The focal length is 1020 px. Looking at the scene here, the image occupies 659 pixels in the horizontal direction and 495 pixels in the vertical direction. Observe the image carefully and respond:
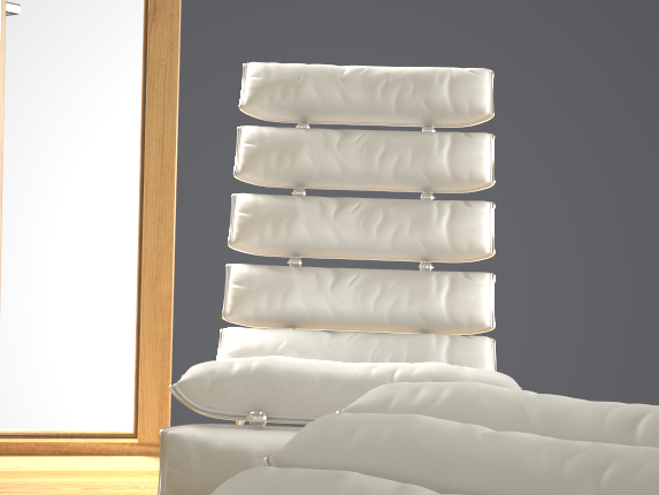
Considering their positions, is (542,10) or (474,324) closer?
(474,324)

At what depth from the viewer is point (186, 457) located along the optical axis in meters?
1.50

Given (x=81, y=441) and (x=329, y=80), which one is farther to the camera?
(x=81, y=441)

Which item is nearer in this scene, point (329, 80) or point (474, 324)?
point (474, 324)

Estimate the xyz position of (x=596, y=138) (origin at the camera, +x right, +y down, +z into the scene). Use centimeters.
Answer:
(72, -29, 274)

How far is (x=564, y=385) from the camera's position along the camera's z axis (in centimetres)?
276

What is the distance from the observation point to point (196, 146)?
2.61m

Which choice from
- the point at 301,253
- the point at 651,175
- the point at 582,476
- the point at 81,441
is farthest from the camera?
the point at 651,175

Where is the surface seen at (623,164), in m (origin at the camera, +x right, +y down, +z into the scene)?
(0.80, -0.23, 2.76)

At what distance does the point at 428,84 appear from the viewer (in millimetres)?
2240

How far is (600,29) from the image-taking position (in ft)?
8.97

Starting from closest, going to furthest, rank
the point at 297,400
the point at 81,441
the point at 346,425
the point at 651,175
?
1. the point at 346,425
2. the point at 297,400
3. the point at 81,441
4. the point at 651,175

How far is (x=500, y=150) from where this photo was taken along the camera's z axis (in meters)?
2.71

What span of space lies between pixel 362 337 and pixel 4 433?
1.09 meters

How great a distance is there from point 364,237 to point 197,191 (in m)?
0.64

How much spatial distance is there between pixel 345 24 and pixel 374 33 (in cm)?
8

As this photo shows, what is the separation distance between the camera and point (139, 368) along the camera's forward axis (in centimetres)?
259

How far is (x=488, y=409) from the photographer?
1148 millimetres

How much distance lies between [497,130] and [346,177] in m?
0.66

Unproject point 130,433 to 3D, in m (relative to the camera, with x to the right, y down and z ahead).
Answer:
(-0.52, 0.48, 2.64)

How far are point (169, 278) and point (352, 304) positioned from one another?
672mm

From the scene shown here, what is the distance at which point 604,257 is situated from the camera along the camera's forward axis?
276 centimetres

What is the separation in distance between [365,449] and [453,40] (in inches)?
72.3
